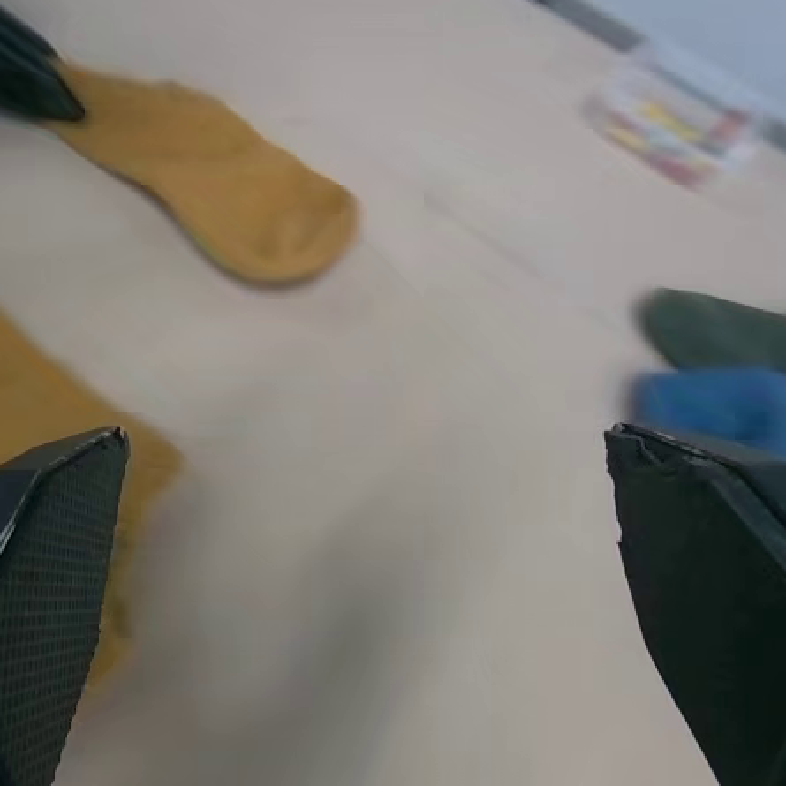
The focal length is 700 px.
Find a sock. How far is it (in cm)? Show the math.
Location: (269, 219)
Edges: (62, 73), (331, 262)
Size in pixels = sqrt((331 - 62)^2 + (262 - 73)^2) = 329 px
Physical size: about 14.7 cm
Distance = focal length * physical size / size in pixels = 700 * 14.7 / 329 = 31.3 cm
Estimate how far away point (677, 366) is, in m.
0.31
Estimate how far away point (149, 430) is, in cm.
21.1
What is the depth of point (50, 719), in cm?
7.1
